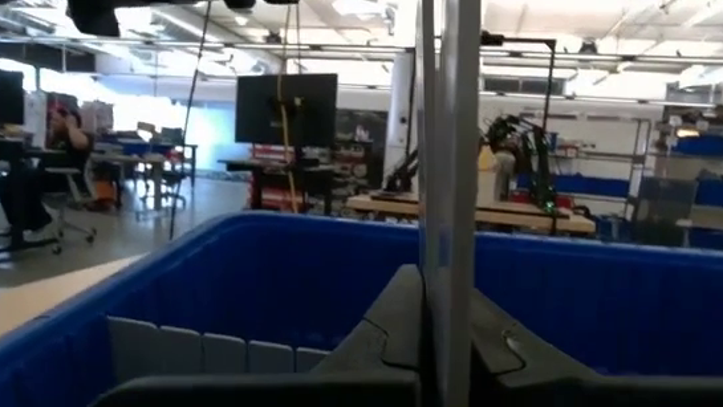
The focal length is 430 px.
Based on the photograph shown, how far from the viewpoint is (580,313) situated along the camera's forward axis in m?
0.413

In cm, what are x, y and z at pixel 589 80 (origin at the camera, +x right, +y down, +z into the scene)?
(279.3, -151.0, 507.0)

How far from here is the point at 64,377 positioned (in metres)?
0.256

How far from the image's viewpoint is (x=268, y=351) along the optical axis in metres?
0.265

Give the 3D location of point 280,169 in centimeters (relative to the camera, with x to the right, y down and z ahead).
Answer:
(-44.2, -19.0, 239.9)

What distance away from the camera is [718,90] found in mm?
4616

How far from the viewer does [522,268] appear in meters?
0.415

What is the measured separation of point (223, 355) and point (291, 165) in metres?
2.088

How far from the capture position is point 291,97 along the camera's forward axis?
7.722 ft

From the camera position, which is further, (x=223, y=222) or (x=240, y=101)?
(x=240, y=101)

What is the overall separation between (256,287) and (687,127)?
5.700 metres

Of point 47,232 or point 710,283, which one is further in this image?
point 47,232

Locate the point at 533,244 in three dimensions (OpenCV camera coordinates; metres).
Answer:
(0.173, 0.041, 0.418)

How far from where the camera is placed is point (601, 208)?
15.606 ft

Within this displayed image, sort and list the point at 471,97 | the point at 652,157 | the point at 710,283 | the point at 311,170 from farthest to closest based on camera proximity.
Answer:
the point at 652,157
the point at 311,170
the point at 710,283
the point at 471,97

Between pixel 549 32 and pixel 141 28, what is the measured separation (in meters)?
4.955

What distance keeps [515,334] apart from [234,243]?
399 millimetres

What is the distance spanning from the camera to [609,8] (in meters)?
4.351

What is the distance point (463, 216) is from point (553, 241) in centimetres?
40.1

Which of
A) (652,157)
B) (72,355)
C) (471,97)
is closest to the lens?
(471,97)

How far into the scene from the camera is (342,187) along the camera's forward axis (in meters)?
2.693

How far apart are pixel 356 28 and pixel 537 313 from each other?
5.246 m

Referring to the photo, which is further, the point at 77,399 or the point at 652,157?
the point at 652,157
